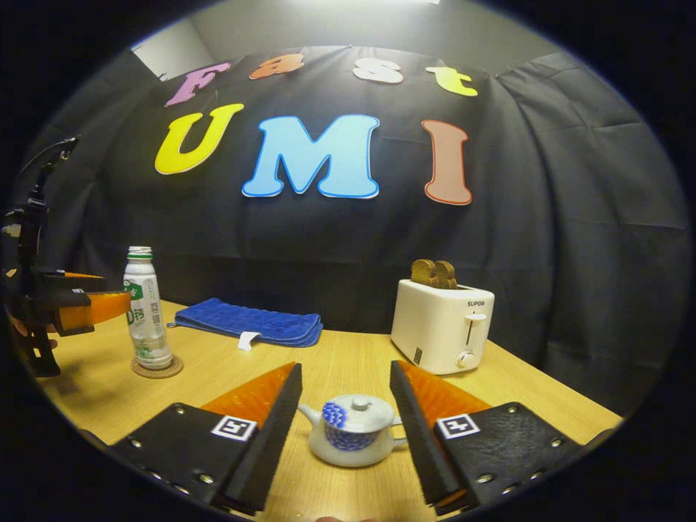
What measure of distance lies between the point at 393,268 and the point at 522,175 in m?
0.591

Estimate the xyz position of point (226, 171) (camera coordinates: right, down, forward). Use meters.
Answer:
(-0.339, -0.290, 0.542)

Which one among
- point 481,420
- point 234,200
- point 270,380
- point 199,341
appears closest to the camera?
point 481,420

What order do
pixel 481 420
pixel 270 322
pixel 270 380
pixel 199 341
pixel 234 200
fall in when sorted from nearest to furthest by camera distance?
pixel 481 420, pixel 270 380, pixel 199 341, pixel 270 322, pixel 234 200

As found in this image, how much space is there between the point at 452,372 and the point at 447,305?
0.134 meters

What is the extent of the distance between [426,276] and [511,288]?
36.0 centimetres

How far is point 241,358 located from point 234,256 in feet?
1.051

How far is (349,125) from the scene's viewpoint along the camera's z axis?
1.884ft

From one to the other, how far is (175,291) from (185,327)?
0.219 meters

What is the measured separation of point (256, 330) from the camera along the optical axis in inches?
16.91

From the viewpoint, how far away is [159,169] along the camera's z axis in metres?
0.505

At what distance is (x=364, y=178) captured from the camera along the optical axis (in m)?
0.560

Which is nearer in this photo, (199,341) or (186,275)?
(199,341)

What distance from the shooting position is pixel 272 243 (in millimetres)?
554

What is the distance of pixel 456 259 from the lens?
23.06 inches

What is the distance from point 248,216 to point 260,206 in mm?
42

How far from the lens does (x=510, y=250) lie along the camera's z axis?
1.841 ft

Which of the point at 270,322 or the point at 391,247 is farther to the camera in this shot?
the point at 391,247

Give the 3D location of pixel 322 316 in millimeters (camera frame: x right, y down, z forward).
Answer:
(-64, 161, 575)

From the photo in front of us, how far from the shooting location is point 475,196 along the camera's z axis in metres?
0.591

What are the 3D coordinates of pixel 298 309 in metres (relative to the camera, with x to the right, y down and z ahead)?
(-0.127, 0.143, 0.573)

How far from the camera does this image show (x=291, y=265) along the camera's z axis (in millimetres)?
561

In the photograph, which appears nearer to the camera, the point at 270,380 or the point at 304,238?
the point at 270,380
